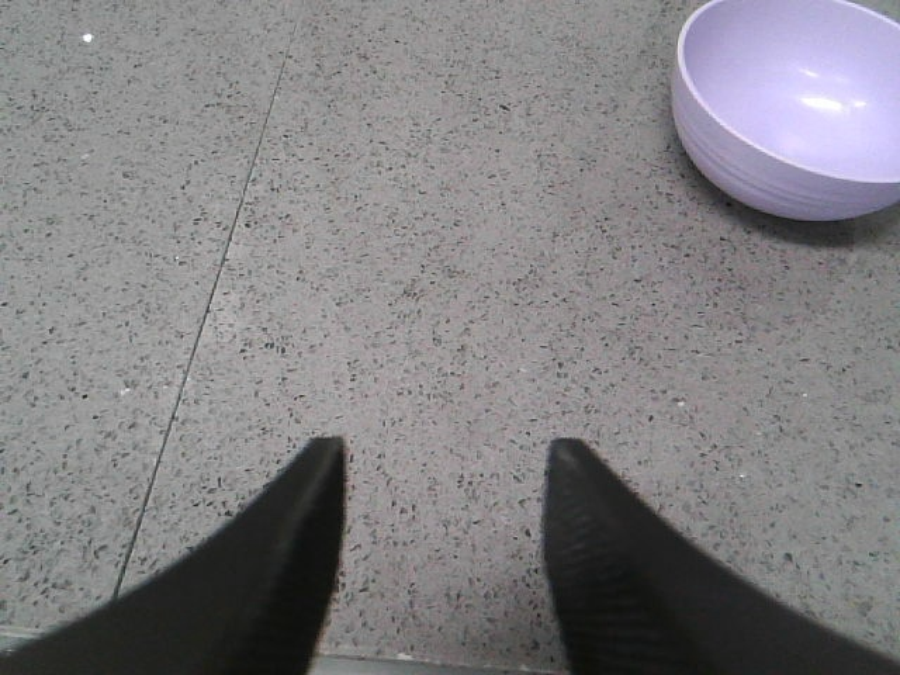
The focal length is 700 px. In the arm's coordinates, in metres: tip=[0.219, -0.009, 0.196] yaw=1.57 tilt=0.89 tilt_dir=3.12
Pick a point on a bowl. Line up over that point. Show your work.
Bowl: at (785, 85)
Going straight down, the gripper lands at: (422, 606)
Offset right in the image ≈ 0.184 m
Offset up in the image ≈ 0.260 m
Image right, in the arm's axes = (cos(yaw), sin(yaw)) = (cos(1.57), sin(1.57)) = (0.001, 1.000)
Image up, in the arm's axes = (-sin(yaw), cos(yaw)) = (-1.000, 0.001)
Move = offset right · image right + offset up · image up = 0.184 · (0.001, 1.000) + 0.260 · (-1.000, 0.001) = (-0.260, 0.184) m
Target = tip + move = (0.219, -0.009) + (-0.260, 0.184) = (-0.041, 0.175) m
Distance to move = √((-0.260)² + 0.184²) = 0.319 m
Lined up already (within 0.02 m)? 0.319 ≥ 0.02, so no
